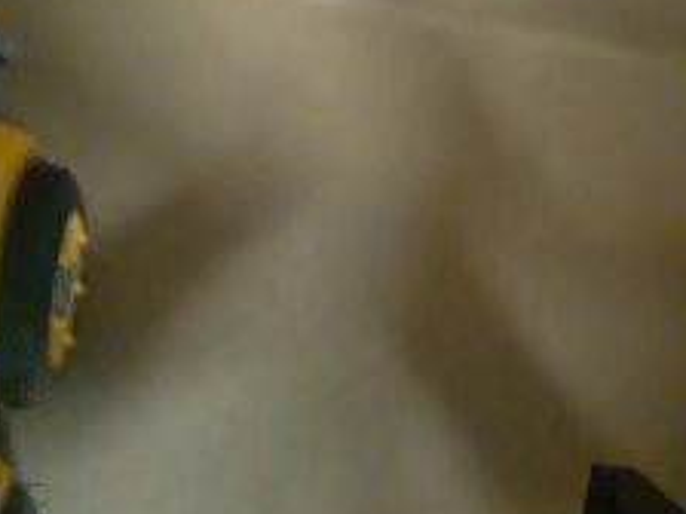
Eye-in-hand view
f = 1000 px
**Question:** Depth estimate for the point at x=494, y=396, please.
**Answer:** About 15.9 centimetres.

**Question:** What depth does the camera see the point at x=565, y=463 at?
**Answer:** Maybe 16.0 centimetres.

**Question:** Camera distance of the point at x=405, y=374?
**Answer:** It's 15.8 centimetres away.

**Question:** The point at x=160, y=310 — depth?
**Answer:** Looks like 15.3 centimetres.

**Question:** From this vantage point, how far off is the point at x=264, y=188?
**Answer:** Its depth is about 15.7 centimetres.

